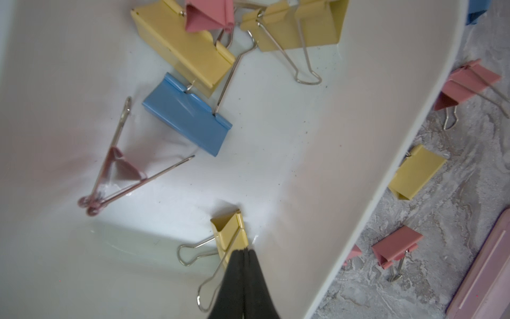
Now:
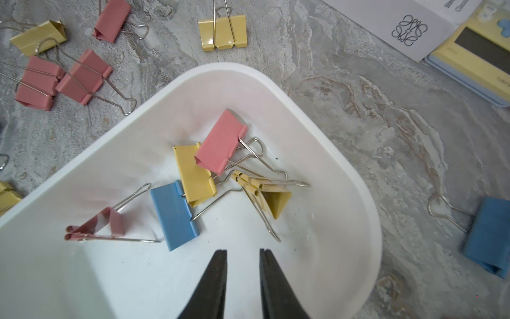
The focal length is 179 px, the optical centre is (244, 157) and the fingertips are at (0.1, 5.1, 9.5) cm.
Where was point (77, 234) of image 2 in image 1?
[95, 204]
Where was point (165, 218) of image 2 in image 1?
[184, 124]
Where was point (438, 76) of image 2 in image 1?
out of view
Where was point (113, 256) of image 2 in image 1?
[146, 201]
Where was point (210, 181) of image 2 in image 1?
[219, 47]
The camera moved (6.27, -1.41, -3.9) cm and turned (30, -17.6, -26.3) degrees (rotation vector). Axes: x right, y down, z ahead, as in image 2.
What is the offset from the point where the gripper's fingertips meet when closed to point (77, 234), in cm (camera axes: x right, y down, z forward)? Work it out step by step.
Match in image 1: (95, 204)
Lens distortion: small
Without the rotation = (95, 204) rotated by (-30, 17.6, 26.3) degrees = (128, 236)
Disparity in x = 128 - 77 = 51 px
Pixels from centre = 128 - 244 = -116 px
Depth = (focal length * move right - pixels from centre * move ahead) / disparity = (179 * 6.27 - (-116) * (-3.9)) / 51 = (1122.33 - 452.4) / 51 = 669.93 / 51 = 13.1 cm
Right of the camera ~ -12.3 cm
Down from the camera ~ 5.3 cm
Offset = (right, down, depth) - fingertips = (-12.3, 5.3, 13.1) - (0.1, 5.1, 9.5) = (-12.4, 0.2, 3.6) cm
Is that point where the fingertips would close? no
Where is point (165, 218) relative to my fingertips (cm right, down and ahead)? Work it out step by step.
Match in image 1: (184, 124)
Lens distortion: small
Without the rotation = (184, 124) rotated by (-30, 17.6, 26.3) degrees = (238, 207)
Disparity in x = 238 - 165 = 73 px
Pixels from centre = 238 - 244 = -6 px
Depth = (focal length * move right - pixels from centre * move ahead) / disparity = (179 * 6.27 - (-6) * (-3.9)) / 73 = (1122.33 - 23.4) / 73 = 1098.93 / 73 = 15.1 cm
Right of the camera ~ -6.7 cm
Down from the camera ~ 4.8 cm
Offset = (right, down, depth) - fingertips = (-6.7, 4.8, 15.1) - (0.1, 5.1, 9.5) = (-6.8, -0.3, 5.6) cm
Is that point where the fingertips would close? no
